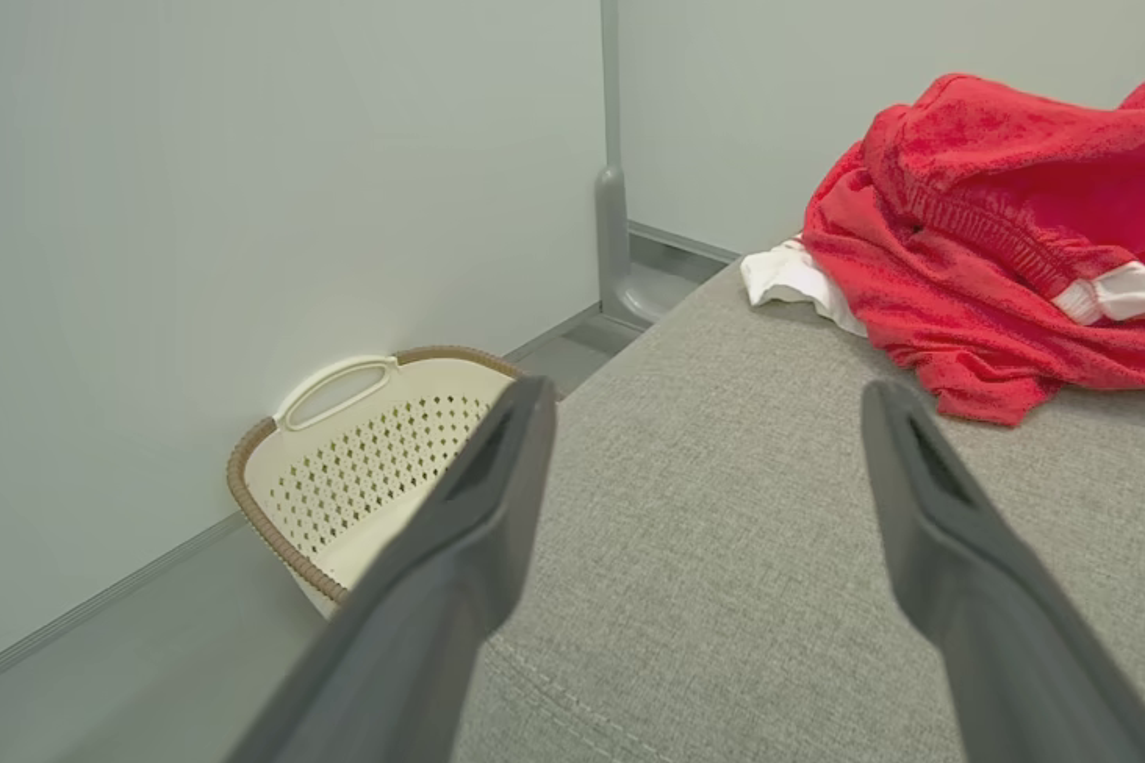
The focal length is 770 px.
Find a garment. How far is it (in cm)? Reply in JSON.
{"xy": [1094, 249], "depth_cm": 30.1}
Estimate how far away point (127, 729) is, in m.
0.55
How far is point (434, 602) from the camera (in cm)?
7.2
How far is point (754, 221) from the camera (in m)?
1.02
